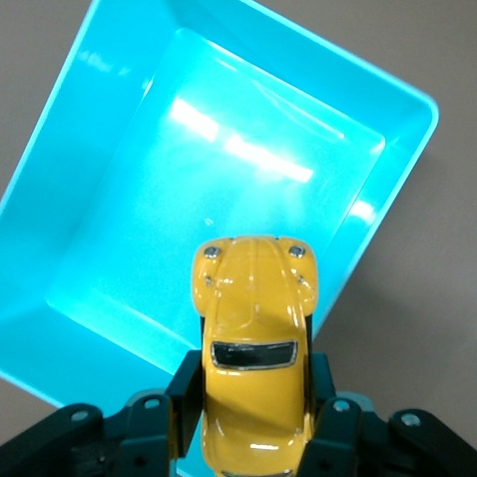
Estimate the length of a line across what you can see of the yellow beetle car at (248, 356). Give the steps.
Actual span ≈ 3.8 cm
Edge pixels: (203, 356), (307, 356)
Span in the image = 307 - 203 = 104 px
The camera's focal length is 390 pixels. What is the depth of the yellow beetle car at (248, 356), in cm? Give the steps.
Distance = focal length · actual span / span in the image = 390 · 3.8 / 104 = 14.2 cm
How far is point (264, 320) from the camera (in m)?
0.138
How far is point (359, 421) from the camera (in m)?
0.112
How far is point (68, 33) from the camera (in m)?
0.356
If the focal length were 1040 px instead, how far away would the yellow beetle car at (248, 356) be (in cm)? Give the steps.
Distance = focal length · actual span / span in the image = 1040 · 3.8 / 104 = 38.0 cm
